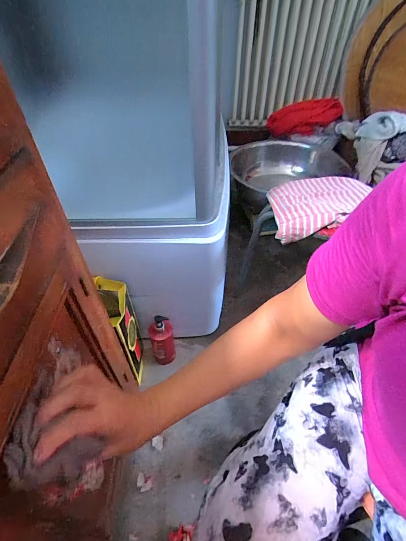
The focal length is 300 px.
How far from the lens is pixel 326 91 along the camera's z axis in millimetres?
1425

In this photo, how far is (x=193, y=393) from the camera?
0.393 m

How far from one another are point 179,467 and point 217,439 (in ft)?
0.381

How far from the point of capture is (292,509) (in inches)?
13.17

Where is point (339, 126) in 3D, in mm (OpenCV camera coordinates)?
(592, -626, 1298)

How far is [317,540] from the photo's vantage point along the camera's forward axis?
12.95 inches

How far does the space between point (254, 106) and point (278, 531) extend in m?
1.654

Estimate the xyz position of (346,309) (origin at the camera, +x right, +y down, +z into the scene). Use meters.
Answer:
(0.151, 0.041, 0.314)

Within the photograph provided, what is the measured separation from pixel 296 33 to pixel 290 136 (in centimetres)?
42.7

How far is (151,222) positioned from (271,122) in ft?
3.420

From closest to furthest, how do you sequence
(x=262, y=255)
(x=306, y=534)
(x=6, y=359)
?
(x=6, y=359), (x=306, y=534), (x=262, y=255)

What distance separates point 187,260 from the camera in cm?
77.9

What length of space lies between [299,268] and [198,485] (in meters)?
0.785

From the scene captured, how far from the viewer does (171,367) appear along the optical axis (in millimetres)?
953

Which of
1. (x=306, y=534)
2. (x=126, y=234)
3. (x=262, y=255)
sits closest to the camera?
(x=306, y=534)

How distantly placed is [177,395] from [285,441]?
0.502ft

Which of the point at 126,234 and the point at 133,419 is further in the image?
the point at 126,234

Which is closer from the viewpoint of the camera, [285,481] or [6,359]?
[6,359]

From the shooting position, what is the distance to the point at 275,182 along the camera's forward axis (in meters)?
1.359

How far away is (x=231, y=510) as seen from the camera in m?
0.343

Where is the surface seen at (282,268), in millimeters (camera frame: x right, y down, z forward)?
(309, -6, 1163)

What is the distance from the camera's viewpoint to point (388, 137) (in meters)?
1.100

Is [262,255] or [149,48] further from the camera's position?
[262,255]
